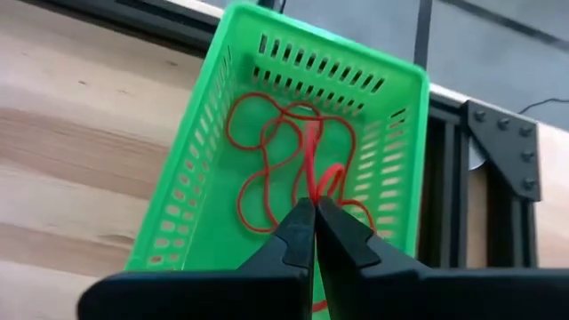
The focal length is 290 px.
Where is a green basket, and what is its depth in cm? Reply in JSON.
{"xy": [293, 141], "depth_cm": 18.7}
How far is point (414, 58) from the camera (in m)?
1.395
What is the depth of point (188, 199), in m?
0.139
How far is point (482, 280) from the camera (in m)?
0.034
